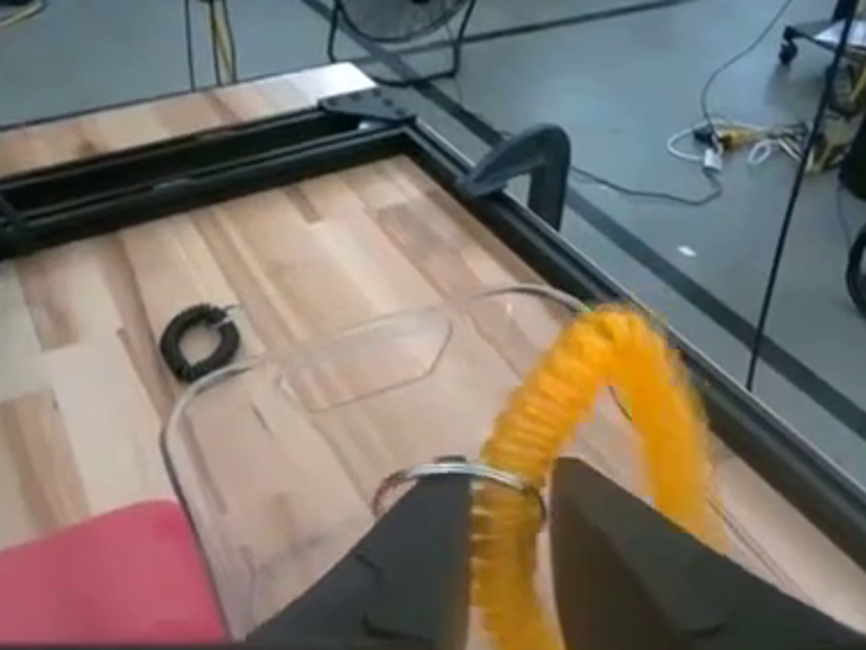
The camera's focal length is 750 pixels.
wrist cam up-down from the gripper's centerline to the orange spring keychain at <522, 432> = Up by 0.6 cm
